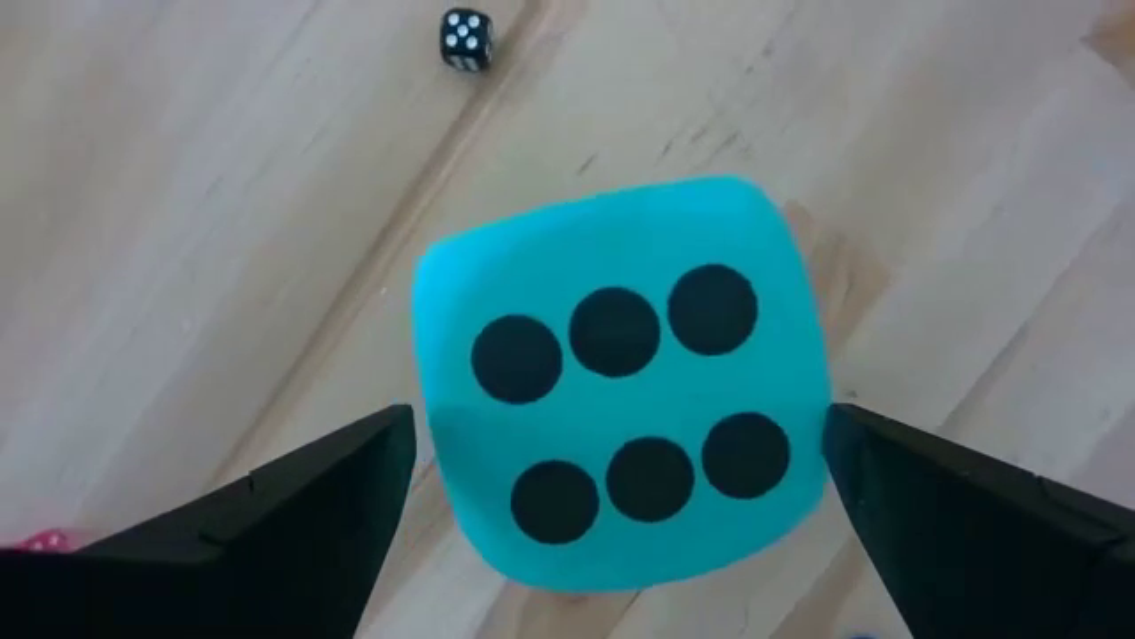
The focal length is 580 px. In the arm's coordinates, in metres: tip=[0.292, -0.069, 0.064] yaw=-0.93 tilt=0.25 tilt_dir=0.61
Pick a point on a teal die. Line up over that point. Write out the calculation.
Teal die: at (621, 336)
Going straight down, the gripper lands at: (625, 424)
Error right in the image ≈ -0.001 m
Error up in the image ≈ 0.017 m
Image right, in the arm's axes = (cos(yaw), sin(yaw)) = (cos(-0.93), sin(-0.93)) = (0.598, -0.802)
Image up, in the arm's axes = (-sin(yaw), cos(yaw)) = (0.802, 0.598)
Move = error right × image right + error up × image up = -0.001 × (0.598, -0.802) + 0.017 × (0.802, 0.598) = (0.013, 0.011) m
New position = tip + move = (0.292, -0.069) + (0.013, 0.011) = (0.305, -0.058) m
Distance to move = √(0.013² + 0.011²) = 0.017 m
Lined up before moving (within 0.02 m)? 0.017 < 0.02, so yes
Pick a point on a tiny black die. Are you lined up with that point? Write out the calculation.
Tiny black die: at (458, 36)
Going straight down, the gripper lands at: (625, 424)
Error right in the image ≈ -0.042 m
Error up in the image ≈ 0.096 m
Image right, in the arm's axes = (cos(yaw), sin(yaw)) = (cos(-0.93), sin(-0.93)) = (0.598, -0.802)
Image up, in the arm's axes = (-sin(yaw), cos(yaw)) = (0.802, 0.598)
Move = error right × image right + error up × image up = -0.042 × (0.598, -0.802) + 0.096 × (0.802, 0.598) = (0.052, 0.091) m
New position = tip + move = (0.292, -0.069) + (0.052, 0.091) = (0.344, 0.022) m
Distance to move = √(0.052² + 0.091²) = 0.105 m
Lined up (within 0.02 m)? 0.105 ≥ 0.02, so no
